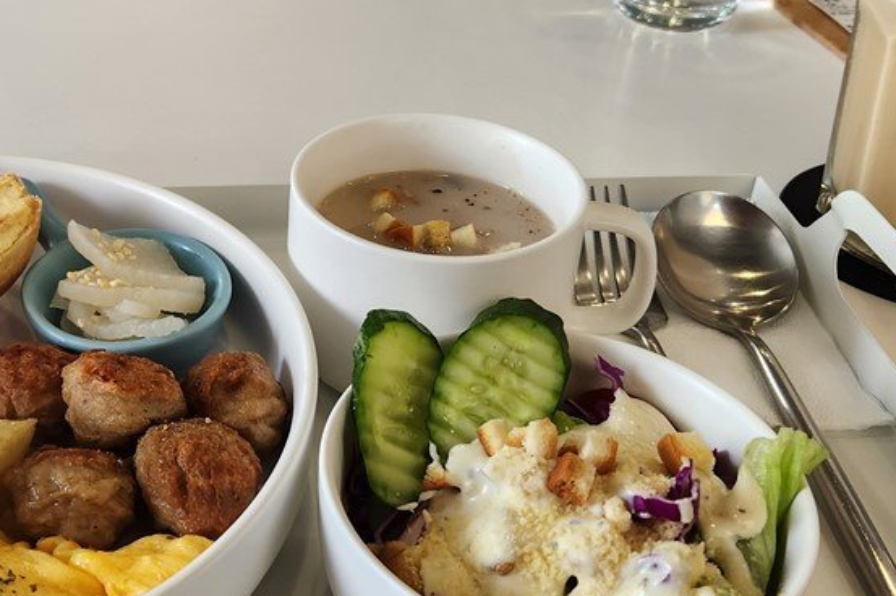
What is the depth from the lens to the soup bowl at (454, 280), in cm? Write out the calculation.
Edges: (286, 251), (657, 253)
Real span across the line of sight ~ 10.7 cm
Span in pixels = sqrt((657 - 286)**2 + (253 - 251)**2) = 371 px
Focal length ~ 1290 px
Depth = focal length * real span / span in pixels = 1290 * 10.7 / 371 = 37.2 cm
